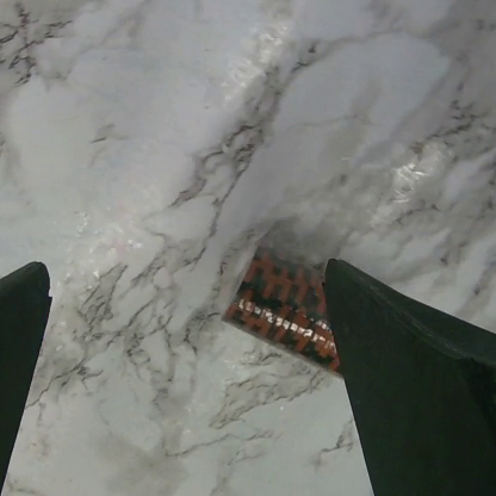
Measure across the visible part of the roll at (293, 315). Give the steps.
Actual size ≈ 3.7 cm
Endpoints: (280, 346), (315, 269)
Size in pixels = sqrt((315 - 280)^2 + (346 - 269)^2) = 85 px
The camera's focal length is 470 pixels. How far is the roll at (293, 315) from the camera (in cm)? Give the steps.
Depth = focal length * actual size / size in pixels = 470 * 3.7 / 85 = 20.5 cm
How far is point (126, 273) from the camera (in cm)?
24.4
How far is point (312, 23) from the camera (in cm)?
21.1
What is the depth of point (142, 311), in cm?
24.6
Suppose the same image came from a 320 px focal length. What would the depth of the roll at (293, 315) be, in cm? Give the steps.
Depth = focal length * actual size / size in pixels = 320 * 3.7 / 85 = 13.9 cm
